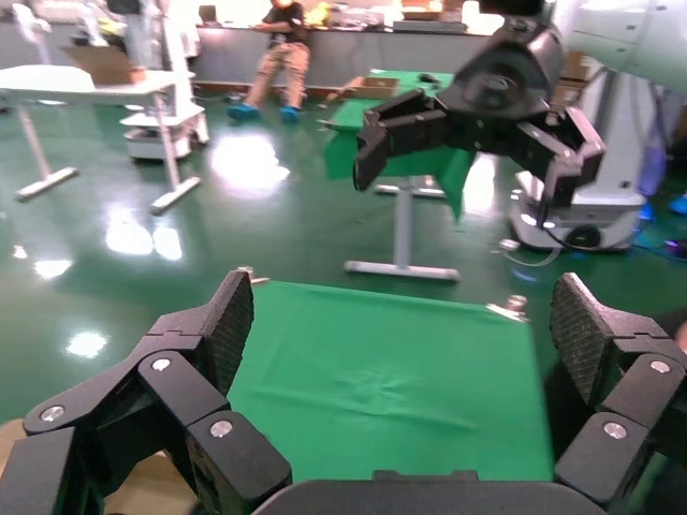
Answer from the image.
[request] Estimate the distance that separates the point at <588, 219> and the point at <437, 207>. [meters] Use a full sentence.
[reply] The direct distance between the point at <588, 219> and the point at <437, 207> works out to 0.93m.
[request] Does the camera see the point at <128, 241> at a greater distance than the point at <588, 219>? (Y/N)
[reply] Y.
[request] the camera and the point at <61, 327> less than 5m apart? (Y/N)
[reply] Y.
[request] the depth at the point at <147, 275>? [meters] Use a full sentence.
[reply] Seen from the camera, the point at <147, 275> lies at a depth of 2.49m.
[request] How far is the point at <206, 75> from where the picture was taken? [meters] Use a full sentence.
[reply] The camera sees the point at <206, 75> at a depth of 5.80m.
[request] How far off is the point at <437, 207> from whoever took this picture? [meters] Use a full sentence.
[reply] The point at <437, 207> has a depth from the camera of 3.01m.
